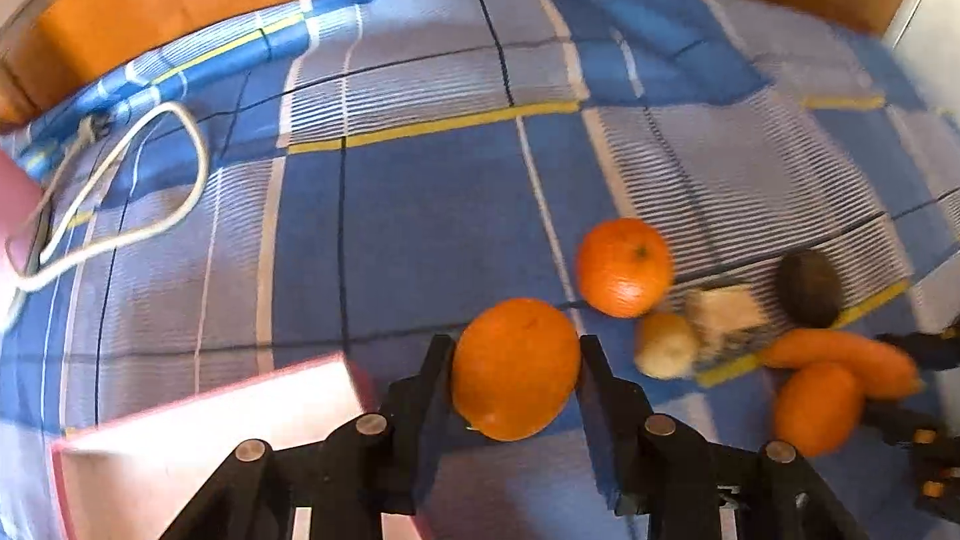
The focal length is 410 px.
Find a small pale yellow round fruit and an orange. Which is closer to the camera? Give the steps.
Small pale yellow round fruit: at (666, 344), depth: about 14.0 cm
Orange: at (514, 371), depth: about 10.5 cm
Compare the depths: 10.5 < 14.0
Closer to the camera: orange
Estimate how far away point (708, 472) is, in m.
0.060
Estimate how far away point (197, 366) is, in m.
0.141
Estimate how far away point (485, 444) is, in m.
0.139
